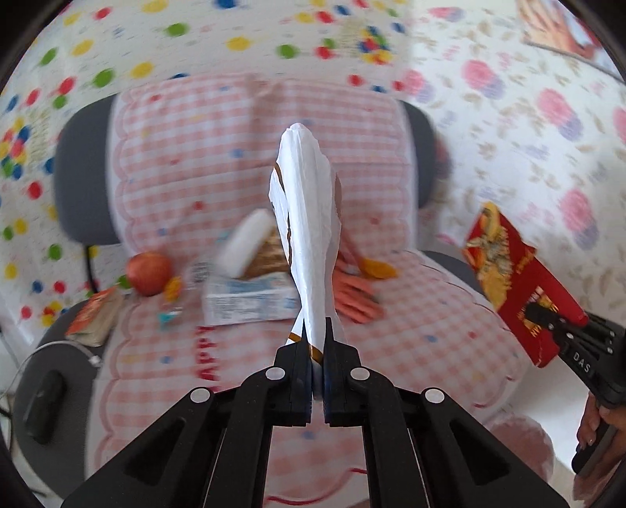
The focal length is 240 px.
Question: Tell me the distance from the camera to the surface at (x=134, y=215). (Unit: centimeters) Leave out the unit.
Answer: 30.0

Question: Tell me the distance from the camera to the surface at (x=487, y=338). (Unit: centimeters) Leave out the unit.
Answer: 27.3

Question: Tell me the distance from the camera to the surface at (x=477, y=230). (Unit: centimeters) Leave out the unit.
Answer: 26.1

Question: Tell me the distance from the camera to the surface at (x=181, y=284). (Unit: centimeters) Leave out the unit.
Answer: 28.7

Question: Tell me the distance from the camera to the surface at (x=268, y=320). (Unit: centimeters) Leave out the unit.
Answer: 28.1

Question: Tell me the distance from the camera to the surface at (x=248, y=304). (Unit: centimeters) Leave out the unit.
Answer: 26.4

